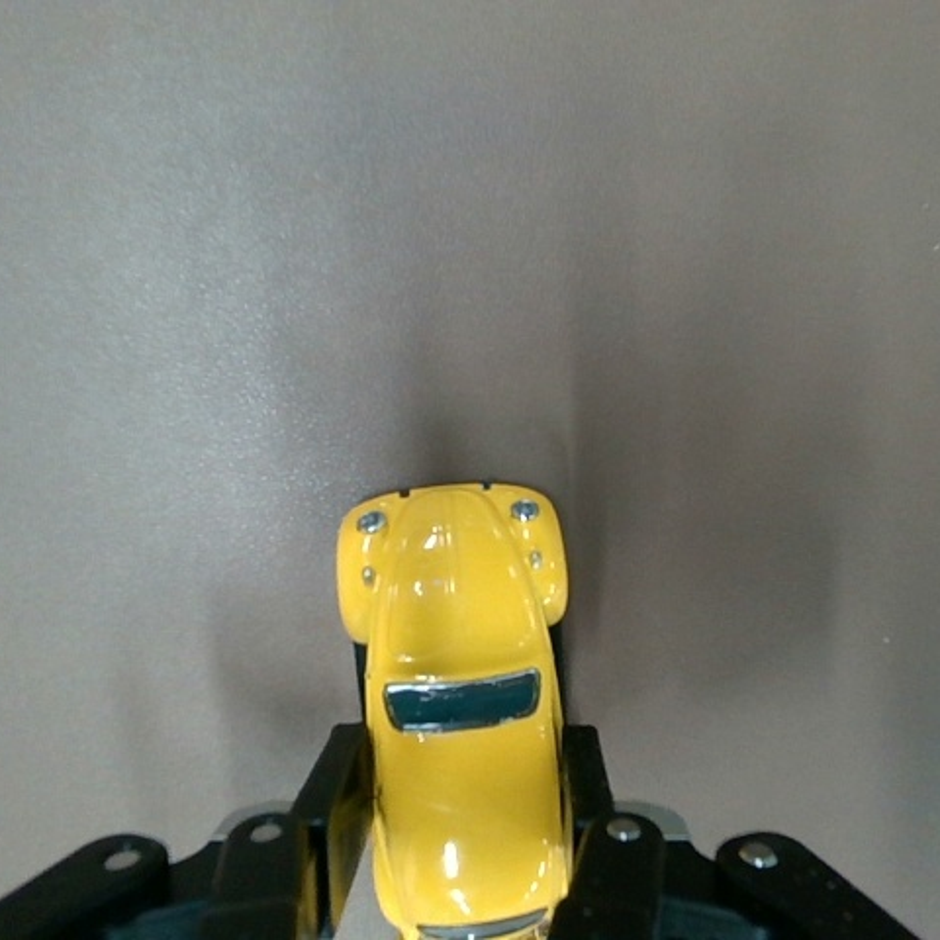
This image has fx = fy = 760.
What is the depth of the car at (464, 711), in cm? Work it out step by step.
Real span: about 3.8 cm
Opposite edges: (365, 713), (561, 710)
Apparent span = sqrt((561 - 365)^2 + (713 - 710)^2) = 196 px
Depth = focal length * real span / apparent span = 760 * 3.8 / 196 = 14.7 cm
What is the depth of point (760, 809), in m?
0.189
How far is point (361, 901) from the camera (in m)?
0.182
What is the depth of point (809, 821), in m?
0.191
